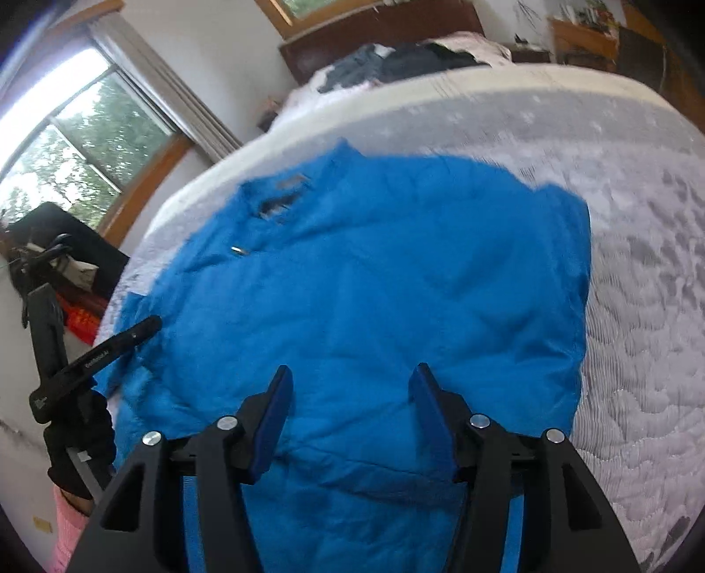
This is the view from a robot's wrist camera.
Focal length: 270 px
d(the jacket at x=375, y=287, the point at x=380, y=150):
18.9 cm
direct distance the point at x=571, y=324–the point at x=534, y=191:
8.6 cm
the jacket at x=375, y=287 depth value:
15.8 cm
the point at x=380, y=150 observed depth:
26.3 cm
